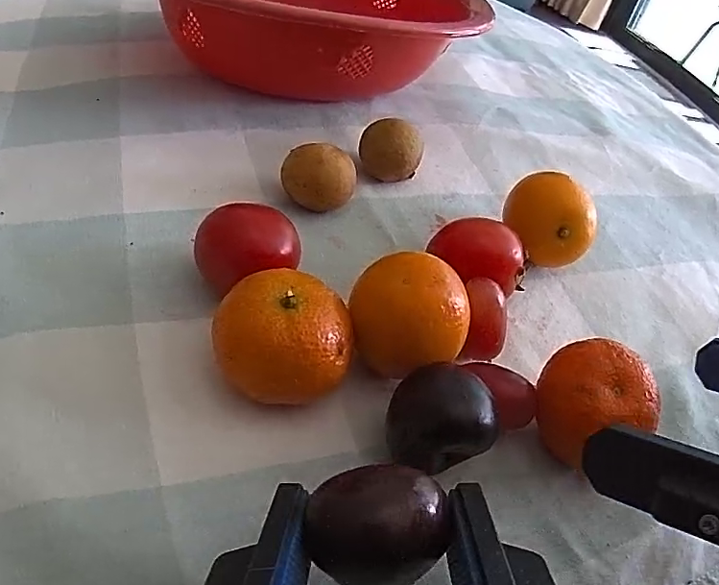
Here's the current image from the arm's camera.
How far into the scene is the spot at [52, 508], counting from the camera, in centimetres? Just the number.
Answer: 12.3
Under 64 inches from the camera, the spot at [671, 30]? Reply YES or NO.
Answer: NO
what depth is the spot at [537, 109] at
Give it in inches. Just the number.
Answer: 13.9
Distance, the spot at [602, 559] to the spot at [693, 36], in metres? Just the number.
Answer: 2.899
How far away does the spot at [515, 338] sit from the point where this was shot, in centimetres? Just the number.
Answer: 20.4
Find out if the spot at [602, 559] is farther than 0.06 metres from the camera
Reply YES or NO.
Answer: YES
